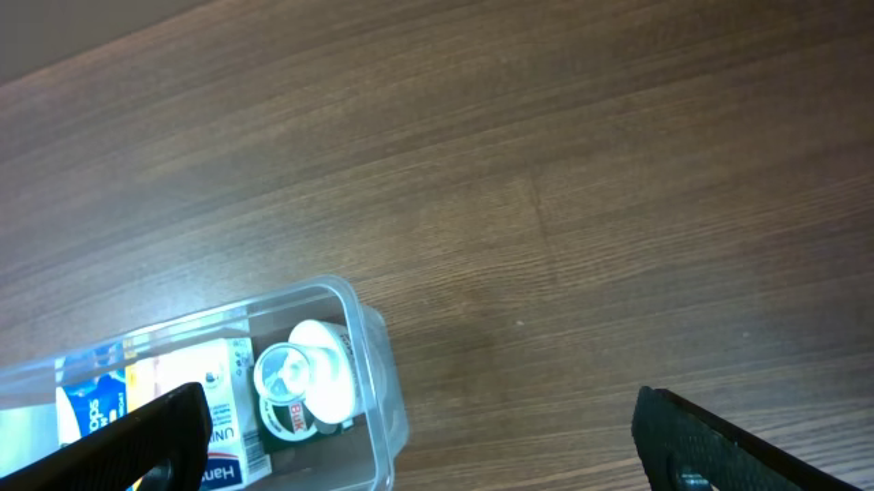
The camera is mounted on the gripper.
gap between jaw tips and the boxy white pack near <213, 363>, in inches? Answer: 11.2in
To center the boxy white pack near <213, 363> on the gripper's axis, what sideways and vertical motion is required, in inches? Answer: left: 6.4in / down: 5.6in
